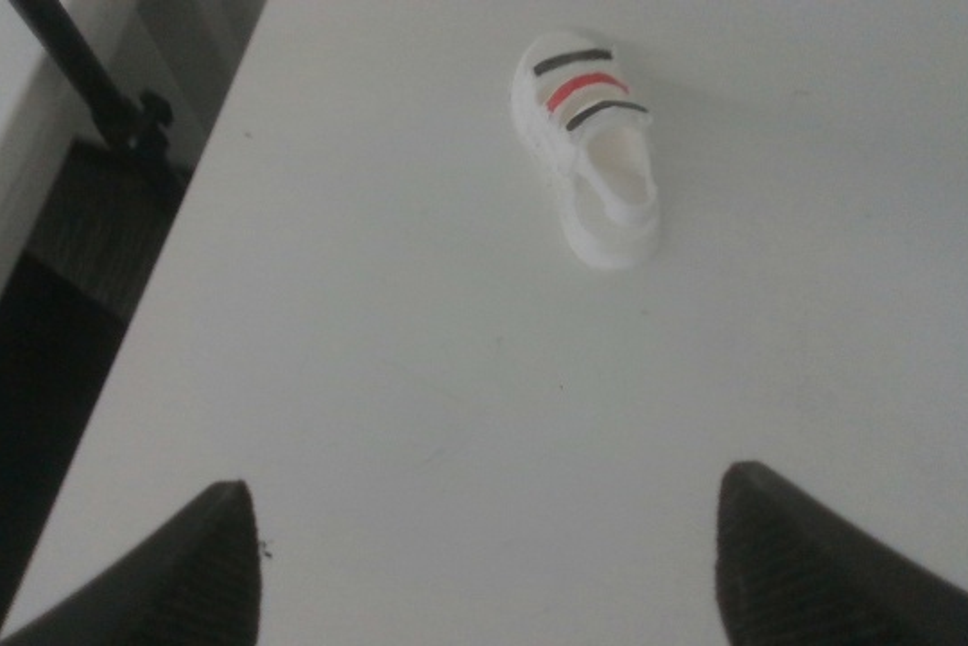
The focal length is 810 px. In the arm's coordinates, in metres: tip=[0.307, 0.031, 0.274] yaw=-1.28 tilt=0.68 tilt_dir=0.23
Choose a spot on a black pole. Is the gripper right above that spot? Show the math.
Black pole: pixel (86, 72)
Going straight down, the gripper lands at: (467, 555)
Gap right in the picture ≈ -0.181 m
Gap up in the picture ≈ 0.241 m
Picture right, in the arm's axes = (cos(yaw), sin(yaw)) = (cos(-1.28), sin(-1.28)) = (0.287, -0.958)
Picture up, in the arm's axes = (-sin(yaw), cos(yaw)) = (0.958, 0.287)
Move = gap right × picture right + gap up × picture up = -0.181 × (0.287, -0.958) + 0.241 × (0.958, 0.287) = (0.179, 0.243) m
Target = tip + move = (0.307, 0.031) + (0.179, 0.243) = (0.486, 0.274) m
Length of the move = √(0.179² + 0.243²) = 0.302 m
Lined up (within 0.02 m)? 0.302 ≥ 0.02, so no
